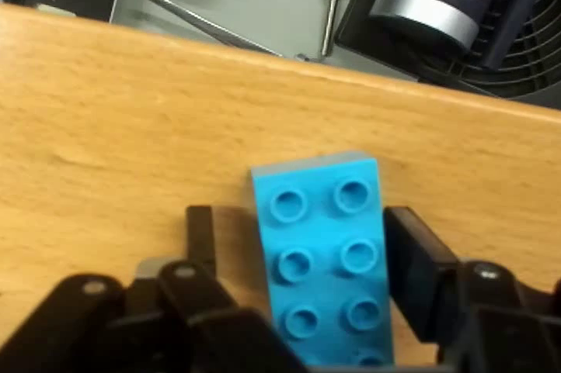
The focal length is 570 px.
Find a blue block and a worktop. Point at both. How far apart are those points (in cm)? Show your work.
Blue block: at (329, 267), depth ≈ 15.7 cm
Worktop: at (10, 128), depth ≈ 17.5 cm
Offset across the image ≈ 10.2 cm
Depth offset = 17.5 − 15.7 = 1.8 cm
Straight-line distance = √(offset across the image² + depth offset²) = √(10.2² + 1.8²) = 10.4 cm
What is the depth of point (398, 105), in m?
0.169
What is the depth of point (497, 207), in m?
0.177
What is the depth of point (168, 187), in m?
0.178
